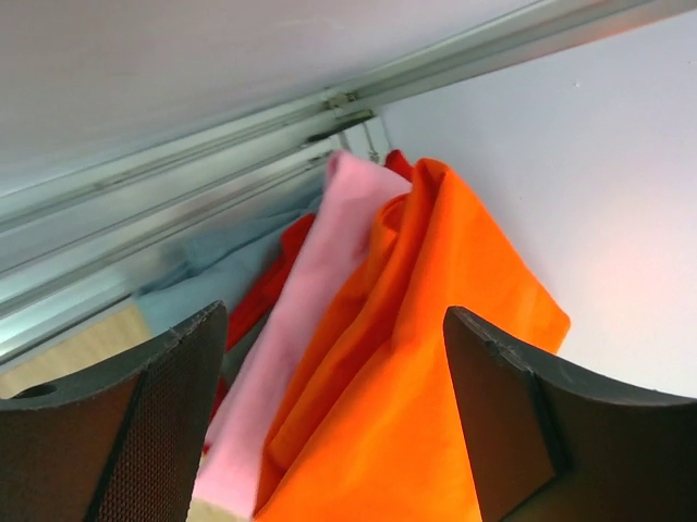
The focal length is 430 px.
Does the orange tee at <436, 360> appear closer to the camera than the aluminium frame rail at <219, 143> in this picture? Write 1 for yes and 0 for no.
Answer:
1
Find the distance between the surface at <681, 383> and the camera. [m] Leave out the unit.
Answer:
0.319
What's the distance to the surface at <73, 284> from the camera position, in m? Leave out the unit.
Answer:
0.248
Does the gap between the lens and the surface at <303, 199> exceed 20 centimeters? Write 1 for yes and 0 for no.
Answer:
1
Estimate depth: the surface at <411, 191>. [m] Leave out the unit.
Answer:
0.208
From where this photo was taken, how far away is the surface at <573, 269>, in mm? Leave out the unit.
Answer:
336
